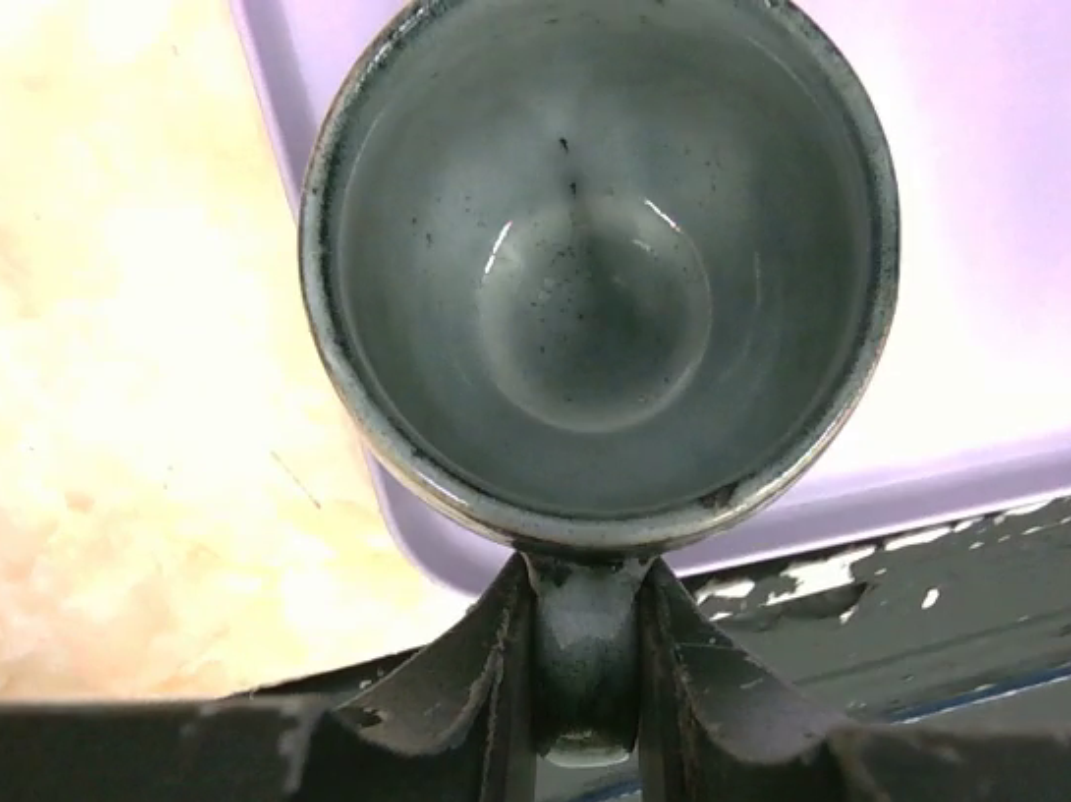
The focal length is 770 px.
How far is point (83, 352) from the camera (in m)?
0.19
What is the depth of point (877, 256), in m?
0.11
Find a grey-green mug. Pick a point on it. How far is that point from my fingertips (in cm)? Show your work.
Where the fingertips would meet: at (590, 572), depth ≈ 14.9 cm
Grey-green mug: at (600, 225), depth ≈ 13.5 cm
Ahead = object depth - fingertip depth = 13.5 - 14.9 = -1.4 cm
Right of the fingertips ≈ 0.2 cm
Down from the fingertips ≈ -6.3 cm
Total distance = √(ahead² + right² + down²) = √((-1.4)² + 0.2² + (-6.3)²) = 6.5 cm
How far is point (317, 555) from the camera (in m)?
0.21
